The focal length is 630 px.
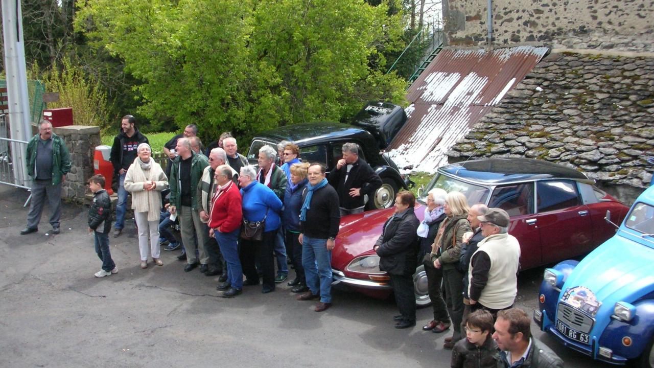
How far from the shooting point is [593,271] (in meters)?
6.34

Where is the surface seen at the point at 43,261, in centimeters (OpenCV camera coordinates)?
(-411, 113, 920)

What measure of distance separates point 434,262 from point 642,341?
6.41 feet

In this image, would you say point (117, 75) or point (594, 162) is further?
point (117, 75)

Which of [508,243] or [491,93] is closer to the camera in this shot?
[508,243]

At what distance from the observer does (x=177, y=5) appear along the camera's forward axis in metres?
14.6

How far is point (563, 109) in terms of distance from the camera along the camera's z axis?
13.0 m

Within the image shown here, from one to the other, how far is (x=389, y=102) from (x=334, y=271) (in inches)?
301

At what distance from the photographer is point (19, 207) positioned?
11.6 m

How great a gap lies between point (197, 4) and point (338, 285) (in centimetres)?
659

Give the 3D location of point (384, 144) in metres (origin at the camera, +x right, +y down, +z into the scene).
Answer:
(1.25, -0.85, 13.62)

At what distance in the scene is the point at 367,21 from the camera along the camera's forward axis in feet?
43.4

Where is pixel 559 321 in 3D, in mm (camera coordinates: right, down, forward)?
(2279, 1343, 6207)

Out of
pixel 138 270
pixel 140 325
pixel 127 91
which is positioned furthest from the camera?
pixel 127 91

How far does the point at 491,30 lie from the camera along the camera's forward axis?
1659cm

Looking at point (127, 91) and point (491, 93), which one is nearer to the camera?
point (491, 93)

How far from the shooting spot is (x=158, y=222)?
29.7 ft

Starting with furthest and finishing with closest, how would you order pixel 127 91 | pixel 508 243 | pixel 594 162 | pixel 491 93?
pixel 127 91, pixel 491 93, pixel 594 162, pixel 508 243

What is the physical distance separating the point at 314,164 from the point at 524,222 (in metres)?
2.72

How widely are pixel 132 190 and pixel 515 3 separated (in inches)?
453

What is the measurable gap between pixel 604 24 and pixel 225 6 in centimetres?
892

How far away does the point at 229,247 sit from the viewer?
7.92m

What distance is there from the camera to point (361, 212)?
8914 millimetres
